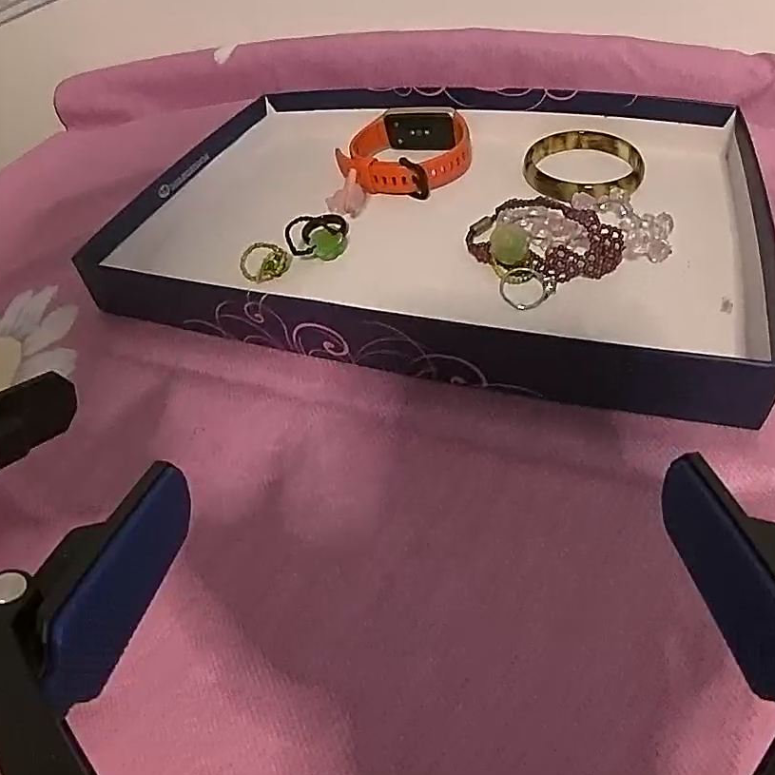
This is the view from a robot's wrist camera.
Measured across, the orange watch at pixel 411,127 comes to 0.072 metres.
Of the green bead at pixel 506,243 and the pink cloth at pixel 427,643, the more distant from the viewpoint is the green bead.
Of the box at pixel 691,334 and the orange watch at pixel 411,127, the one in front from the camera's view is the box.
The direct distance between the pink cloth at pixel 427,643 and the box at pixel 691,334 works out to 0.141 metres.
